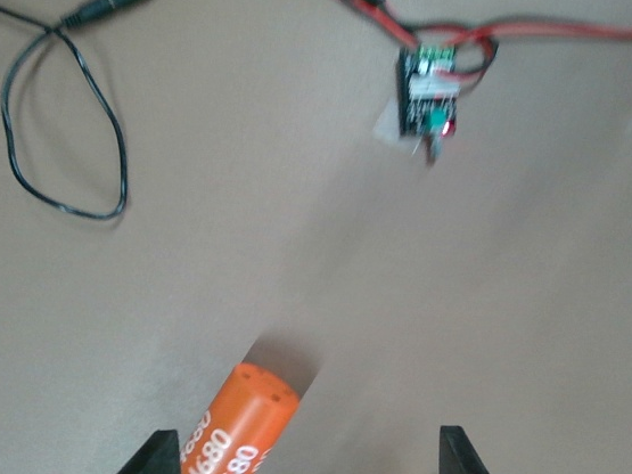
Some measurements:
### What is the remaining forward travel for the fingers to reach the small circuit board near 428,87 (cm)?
About 11.4 centimetres

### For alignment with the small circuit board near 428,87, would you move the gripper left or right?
Right

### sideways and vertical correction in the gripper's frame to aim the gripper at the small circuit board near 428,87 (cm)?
Right by 6.4 centimetres, up by 16.4 centimetres

